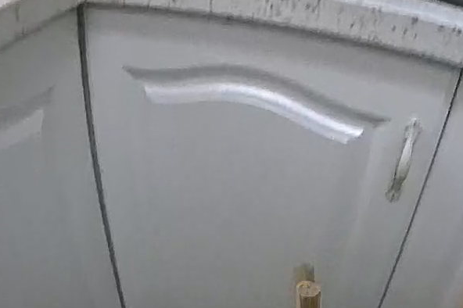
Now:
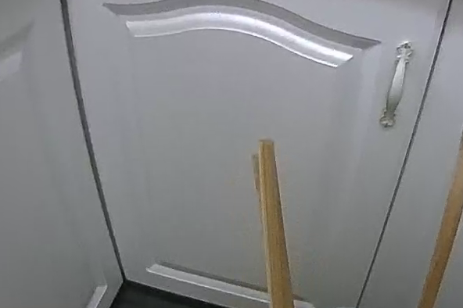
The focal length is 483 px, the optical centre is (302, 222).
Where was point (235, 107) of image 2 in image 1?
[247, 175]
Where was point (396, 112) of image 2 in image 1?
[402, 185]
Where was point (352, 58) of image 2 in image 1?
[362, 133]
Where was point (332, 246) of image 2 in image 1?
[335, 307]
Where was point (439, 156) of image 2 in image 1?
[441, 227]
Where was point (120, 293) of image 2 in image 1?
out of view
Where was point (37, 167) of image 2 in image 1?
[53, 223]
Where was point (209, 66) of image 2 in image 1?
[224, 135]
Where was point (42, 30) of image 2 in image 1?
[62, 90]
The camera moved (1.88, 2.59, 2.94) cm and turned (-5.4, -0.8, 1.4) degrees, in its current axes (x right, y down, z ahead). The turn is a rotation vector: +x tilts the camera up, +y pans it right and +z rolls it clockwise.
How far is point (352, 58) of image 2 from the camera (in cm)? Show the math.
Match in image 1: (362, 133)
Lens distortion: too large to triangulate
Depth ≈ 50.3 cm
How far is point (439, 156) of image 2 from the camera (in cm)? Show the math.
Match in image 1: (441, 227)
Lens distortion: too large to triangulate
Depth ≈ 57.3 cm
